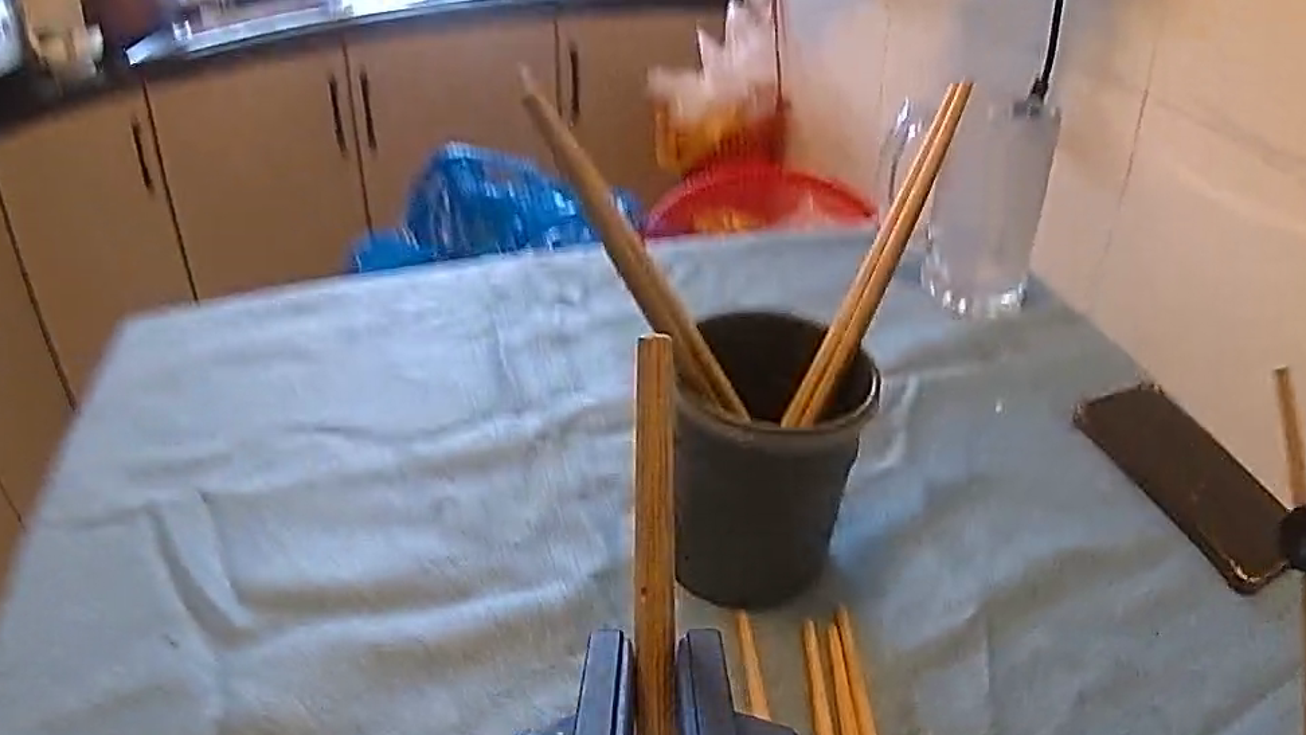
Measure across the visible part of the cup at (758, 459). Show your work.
True span ~ 12.5 cm
Endpoints: (714, 603), (803, 318)
Span in the image = sqrt((803 - 714)**2 + (603 - 318)**2) = 299 px
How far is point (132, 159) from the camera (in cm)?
120.4
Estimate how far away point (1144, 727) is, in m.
0.292
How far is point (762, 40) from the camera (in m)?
1.187
